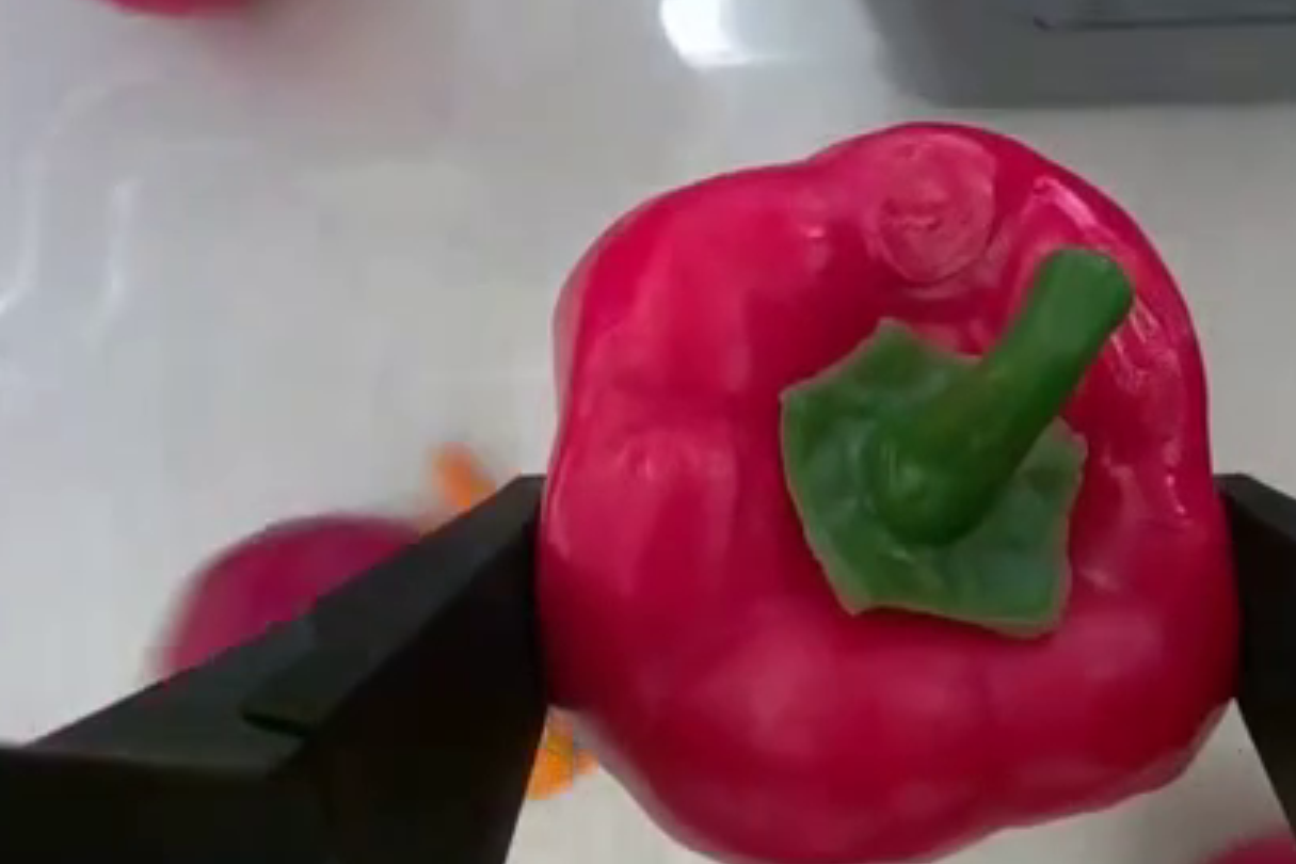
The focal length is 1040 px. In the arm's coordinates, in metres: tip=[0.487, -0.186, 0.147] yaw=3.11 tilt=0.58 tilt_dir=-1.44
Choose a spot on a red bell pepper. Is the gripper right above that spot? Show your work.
Red bell pepper: at (894, 497)
Spot straight below the gripper: (882, 544)
Offset right in the picture ≈ 0.002 m
Offset up in the picture ≈ 0.002 m
Picture right, in the arm's axes = (cos(yaw), sin(yaw)) = (cos(3.11), sin(3.11)) = (-1.000, 0.032)
Picture up, in the arm's axes = (-sin(yaw), cos(yaw)) = (-0.032, -1.000)
Move = offset right * picture right + offset up * picture up = 0.002 * (-1.000, 0.032) + 0.002 * (-0.032, -1.000) = (-0.002, -0.002) m
New position = tip + move = (0.487, -0.186) + (-0.002, -0.002) = (0.485, -0.188) m
Length of the move = sqrt((-0.002)^2 + (-0.002)^2) = 0.003 m
Lined up (within 0.02 m)? 0.003 < 0.02, so yes
